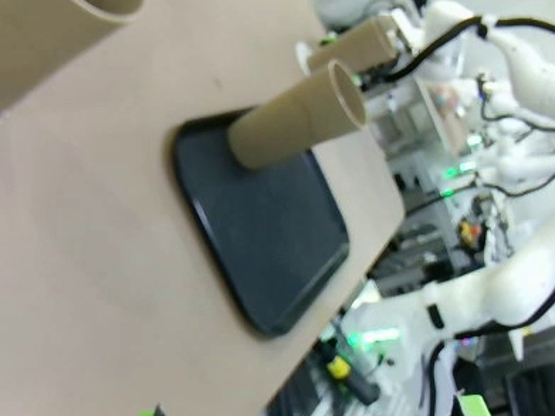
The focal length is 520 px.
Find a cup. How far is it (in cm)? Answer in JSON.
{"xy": [321, 110], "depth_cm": 55.3}
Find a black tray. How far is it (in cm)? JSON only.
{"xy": [271, 223], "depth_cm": 66.0}
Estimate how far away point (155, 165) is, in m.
0.509
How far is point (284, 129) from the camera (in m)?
0.584
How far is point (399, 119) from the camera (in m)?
2.511
